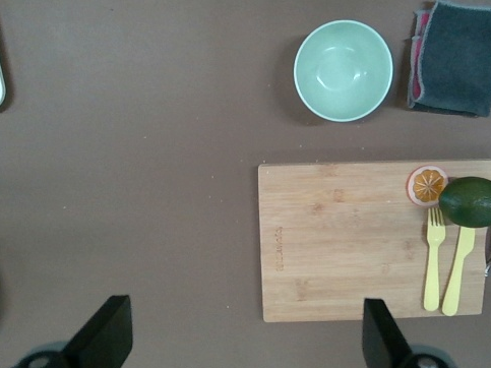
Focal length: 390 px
Straight-line range from the fingertips to the orange slice seen at (427, 182): 43.7 cm.
You point straight at the green bowl seen at (343, 61) after moving 10.0 cm right and 15.2 cm up.
Relative to the jaws, the side-to-side position of the cutting board seen at (343, 229) is 10.8 cm right.
Depth-wise, along the approach, the cutting board seen at (343, 229) lies in front of the fingers by 38.7 cm.
Measured along the approach axis, the fingertips are short of the green bowl seen at (343, 61) by 36.5 cm.
